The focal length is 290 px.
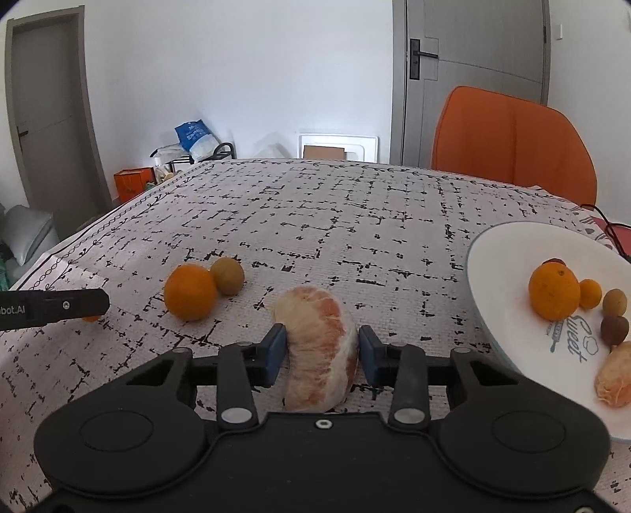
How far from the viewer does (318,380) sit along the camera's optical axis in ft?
0.373

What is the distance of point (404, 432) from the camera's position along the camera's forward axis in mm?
52

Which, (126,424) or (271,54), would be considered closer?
(126,424)

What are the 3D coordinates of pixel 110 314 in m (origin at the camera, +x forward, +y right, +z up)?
(0.185, -0.169, -0.042)

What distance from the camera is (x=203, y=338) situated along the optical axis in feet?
0.564

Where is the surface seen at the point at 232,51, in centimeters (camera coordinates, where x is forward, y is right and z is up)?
(142.0, -57.0, 129.1)

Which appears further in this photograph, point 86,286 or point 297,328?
point 86,286

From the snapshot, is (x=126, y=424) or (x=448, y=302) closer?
(x=126, y=424)

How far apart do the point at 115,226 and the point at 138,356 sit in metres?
0.237

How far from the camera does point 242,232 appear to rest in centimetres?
26.9

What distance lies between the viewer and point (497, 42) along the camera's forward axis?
3.306ft

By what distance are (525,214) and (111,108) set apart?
289.4 cm

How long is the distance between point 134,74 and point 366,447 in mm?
2610

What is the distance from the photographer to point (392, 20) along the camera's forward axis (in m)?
1.123

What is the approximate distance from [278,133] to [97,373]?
1.758m

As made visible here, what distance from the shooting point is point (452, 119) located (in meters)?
0.549

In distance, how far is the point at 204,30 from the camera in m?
1.352
